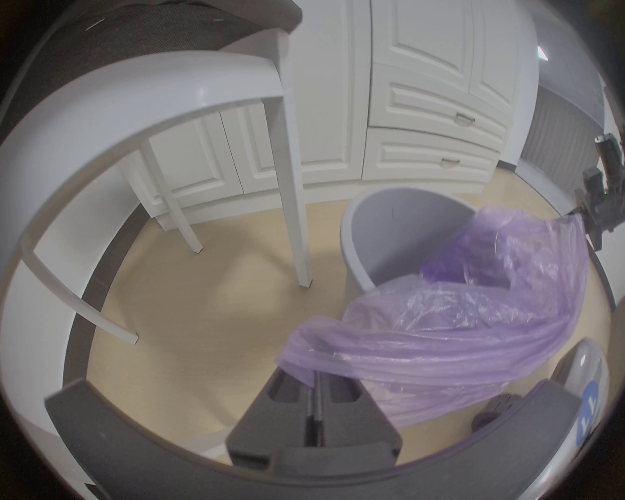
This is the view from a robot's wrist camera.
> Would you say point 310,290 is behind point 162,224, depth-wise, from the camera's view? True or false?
false
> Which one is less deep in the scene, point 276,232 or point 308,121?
point 308,121
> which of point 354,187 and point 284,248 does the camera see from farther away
point 354,187
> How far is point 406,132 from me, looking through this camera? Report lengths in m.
0.430
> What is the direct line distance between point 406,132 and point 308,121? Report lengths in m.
0.317
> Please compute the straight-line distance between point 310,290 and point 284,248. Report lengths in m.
0.151
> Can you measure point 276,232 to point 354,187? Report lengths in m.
0.322
